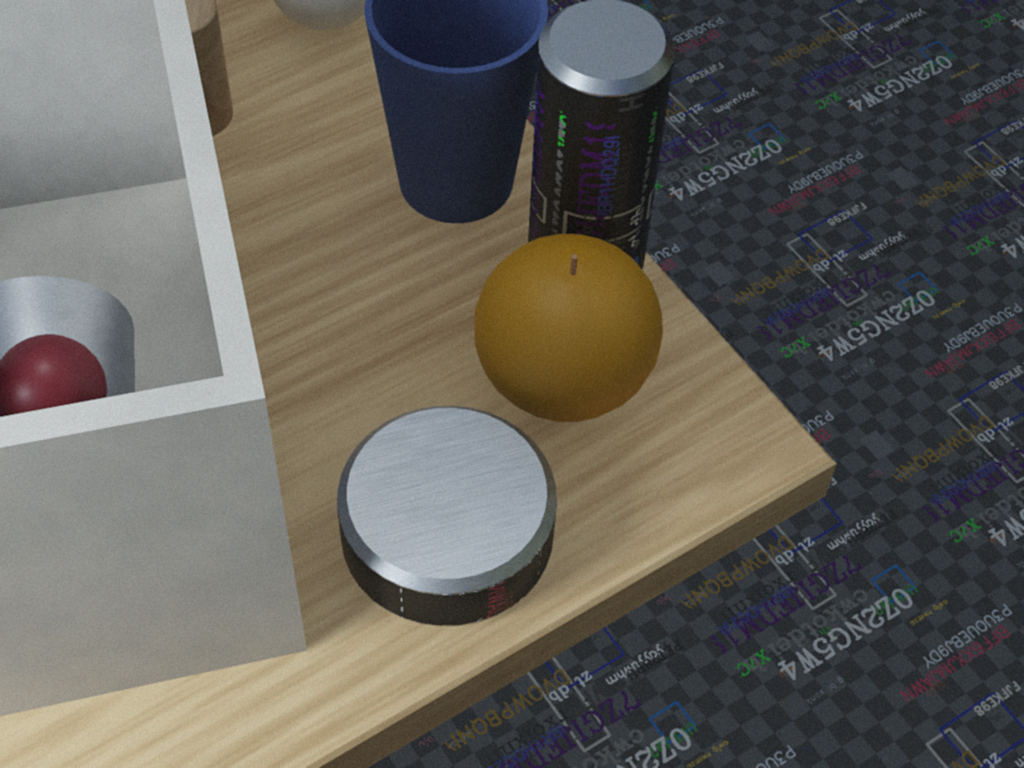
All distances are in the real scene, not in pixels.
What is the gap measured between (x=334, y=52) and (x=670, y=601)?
2.627ft

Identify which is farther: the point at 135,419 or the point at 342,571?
the point at 342,571

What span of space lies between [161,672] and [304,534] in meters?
0.081

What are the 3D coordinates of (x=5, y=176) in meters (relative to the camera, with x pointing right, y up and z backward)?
(-0.226, 0.093, -0.737)

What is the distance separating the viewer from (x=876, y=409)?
1.625 m

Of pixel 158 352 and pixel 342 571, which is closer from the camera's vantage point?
pixel 342 571

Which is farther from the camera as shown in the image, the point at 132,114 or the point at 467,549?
the point at 132,114

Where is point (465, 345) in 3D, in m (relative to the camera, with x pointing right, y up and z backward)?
(-0.020, 0.017, -0.718)

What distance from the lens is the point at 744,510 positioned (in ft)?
2.211

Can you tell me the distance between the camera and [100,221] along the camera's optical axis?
75.0 centimetres

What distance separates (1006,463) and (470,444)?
1.068 meters

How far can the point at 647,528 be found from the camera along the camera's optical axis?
0.668 metres

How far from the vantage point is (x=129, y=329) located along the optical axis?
658mm

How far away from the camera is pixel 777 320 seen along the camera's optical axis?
1686mm

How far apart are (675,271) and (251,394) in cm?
125.6

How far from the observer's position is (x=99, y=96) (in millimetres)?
713

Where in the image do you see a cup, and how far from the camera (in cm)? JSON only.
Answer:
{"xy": [456, 108], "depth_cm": 68.5}

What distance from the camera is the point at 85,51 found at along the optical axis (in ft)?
2.267
